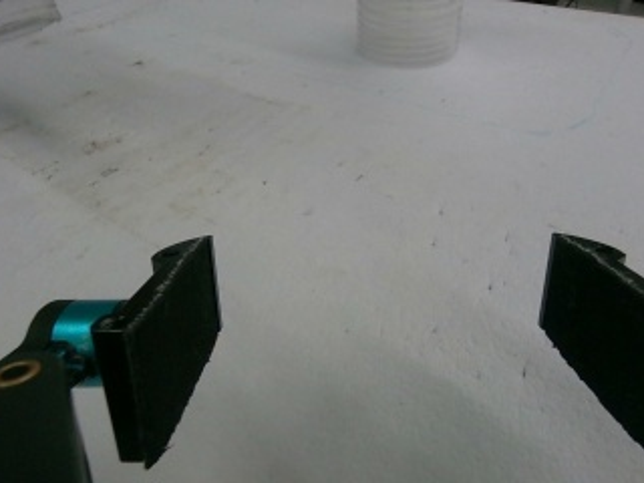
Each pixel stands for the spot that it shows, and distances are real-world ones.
The straight-line distance between point (242, 141) and point (300, 226) is 78 millimetres.
Seen from the camera, point (242, 141) lies at a depth of 234 millimetres.
Of point (614, 83) and point (300, 226), the lower depth value goes to point (300, 226).
Between point (512, 208) and point (447, 91), the one lying at greater depth is point (447, 91).
The estimated depth of point (292, 57) from the camera is 313 millimetres.
In this image, the depth of point (238, 117) is roughly 254 millimetres.
Between point (238, 117) and point (292, 57), the distance is 89 millimetres.
Measured point to point, point (614, 83) and point (447, 91) are 96 millimetres apart.
